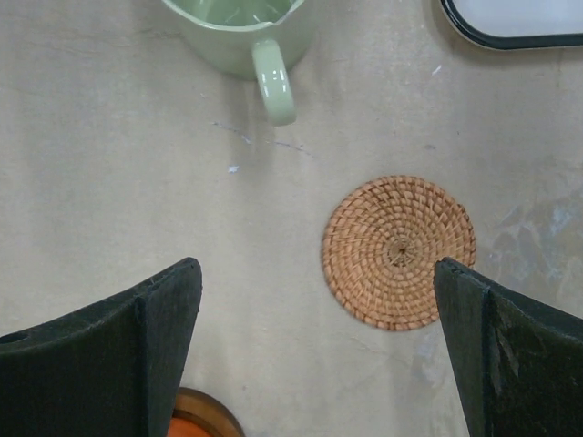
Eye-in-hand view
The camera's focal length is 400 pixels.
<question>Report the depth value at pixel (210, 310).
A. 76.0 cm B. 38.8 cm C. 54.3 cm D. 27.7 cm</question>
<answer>D</answer>
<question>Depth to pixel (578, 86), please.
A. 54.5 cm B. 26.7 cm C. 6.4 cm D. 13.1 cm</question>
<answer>B</answer>
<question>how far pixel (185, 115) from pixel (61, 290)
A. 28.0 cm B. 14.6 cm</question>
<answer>B</answer>
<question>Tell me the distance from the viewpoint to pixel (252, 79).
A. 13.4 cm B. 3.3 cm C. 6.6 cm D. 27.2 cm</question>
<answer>D</answer>
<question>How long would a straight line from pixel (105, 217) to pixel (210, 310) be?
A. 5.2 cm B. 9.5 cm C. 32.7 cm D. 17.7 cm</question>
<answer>B</answer>
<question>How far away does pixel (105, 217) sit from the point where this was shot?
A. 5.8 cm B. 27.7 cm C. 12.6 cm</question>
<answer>B</answer>
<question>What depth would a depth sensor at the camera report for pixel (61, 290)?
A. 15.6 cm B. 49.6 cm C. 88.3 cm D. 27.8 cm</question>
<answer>D</answer>
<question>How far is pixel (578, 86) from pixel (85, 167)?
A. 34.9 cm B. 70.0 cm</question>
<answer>A</answer>
